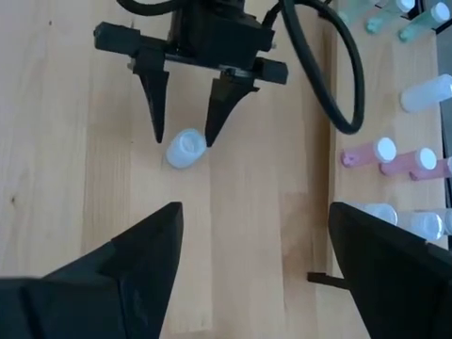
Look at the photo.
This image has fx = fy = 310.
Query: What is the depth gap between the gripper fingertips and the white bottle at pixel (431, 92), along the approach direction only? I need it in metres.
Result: 0.318 metres
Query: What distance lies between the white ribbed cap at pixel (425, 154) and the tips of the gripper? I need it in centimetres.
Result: 33.4 centimetres
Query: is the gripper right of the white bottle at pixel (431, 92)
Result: No
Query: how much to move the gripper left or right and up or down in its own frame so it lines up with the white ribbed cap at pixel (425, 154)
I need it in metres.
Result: 0.225 metres to the right and 0.054 metres down
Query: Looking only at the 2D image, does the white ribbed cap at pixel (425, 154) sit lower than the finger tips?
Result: No
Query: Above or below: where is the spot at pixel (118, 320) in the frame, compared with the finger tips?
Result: Below
